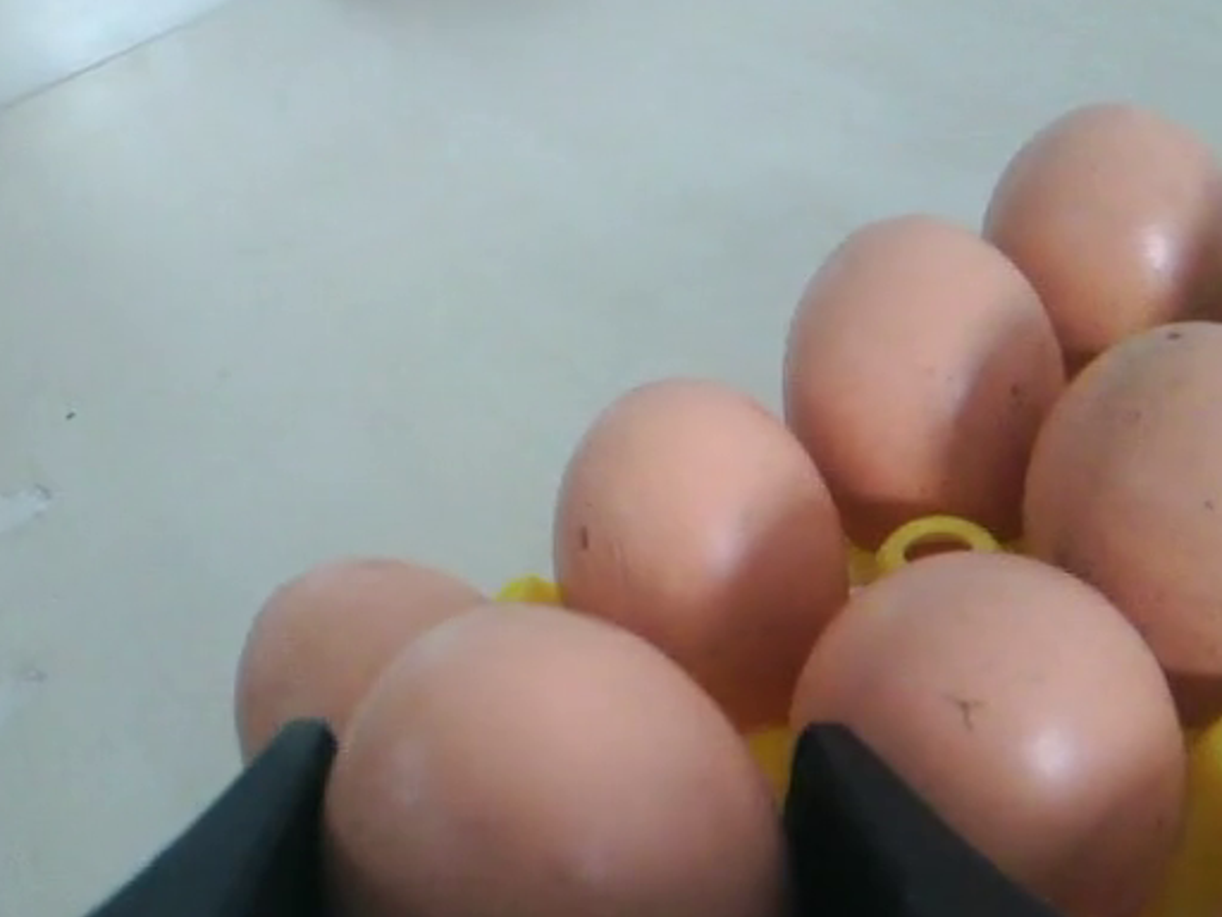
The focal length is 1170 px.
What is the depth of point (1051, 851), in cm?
11.5
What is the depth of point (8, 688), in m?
0.280
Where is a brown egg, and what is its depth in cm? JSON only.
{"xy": [557, 865], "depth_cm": 8.9}
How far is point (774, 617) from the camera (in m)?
0.154
